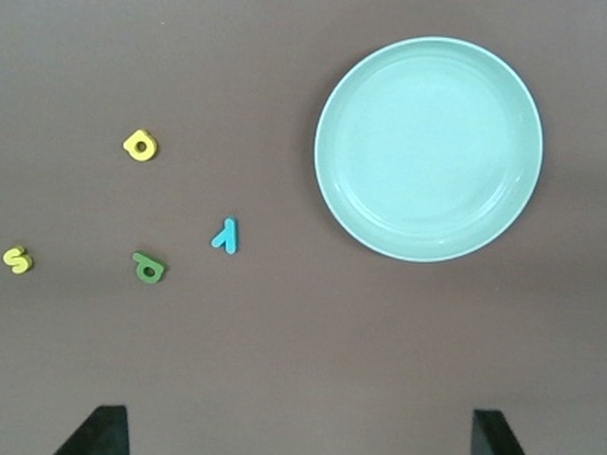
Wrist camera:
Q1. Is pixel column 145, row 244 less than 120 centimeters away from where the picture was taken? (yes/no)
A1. Yes

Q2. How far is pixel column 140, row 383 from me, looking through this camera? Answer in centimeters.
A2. Roughly 62.8 centimeters

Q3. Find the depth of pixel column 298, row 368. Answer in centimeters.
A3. Roughly 60.7 centimeters

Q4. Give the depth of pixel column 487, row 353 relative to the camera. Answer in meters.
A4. Roughly 0.584 meters

